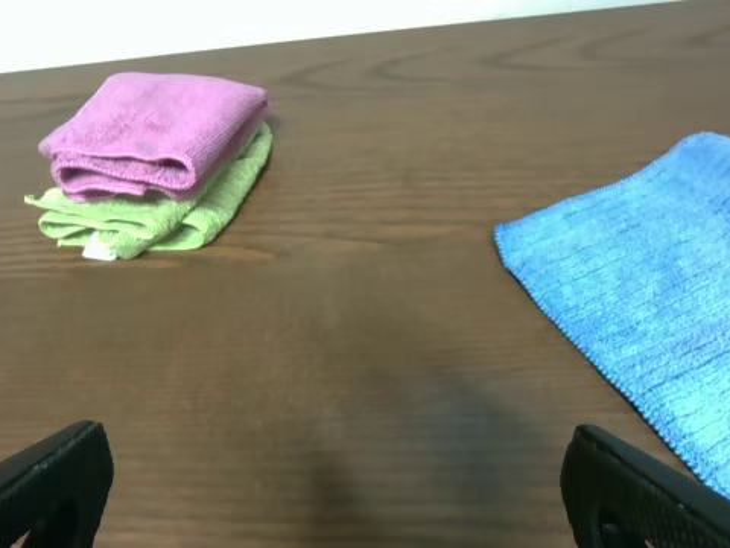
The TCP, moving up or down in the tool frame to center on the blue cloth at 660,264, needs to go 4.8 cm down.
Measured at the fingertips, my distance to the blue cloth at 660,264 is 27.4 cm.
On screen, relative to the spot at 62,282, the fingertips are lower.
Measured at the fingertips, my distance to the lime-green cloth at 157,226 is 24.8 cm.
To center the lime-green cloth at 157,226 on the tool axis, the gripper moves 10.9 cm left and 3.6 cm down.
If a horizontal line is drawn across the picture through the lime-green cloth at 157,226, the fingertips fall below it.
